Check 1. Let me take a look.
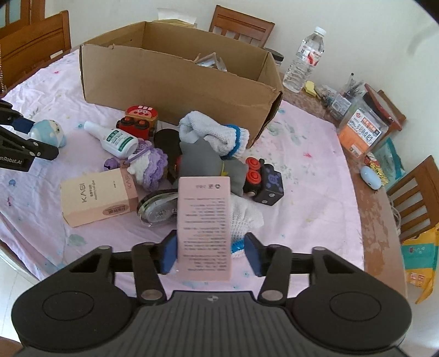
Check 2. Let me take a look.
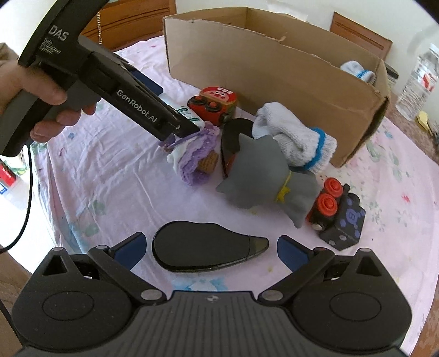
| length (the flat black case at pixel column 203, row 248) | 3.5 inches |
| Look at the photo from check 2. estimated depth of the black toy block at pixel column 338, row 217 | 5.4 inches |
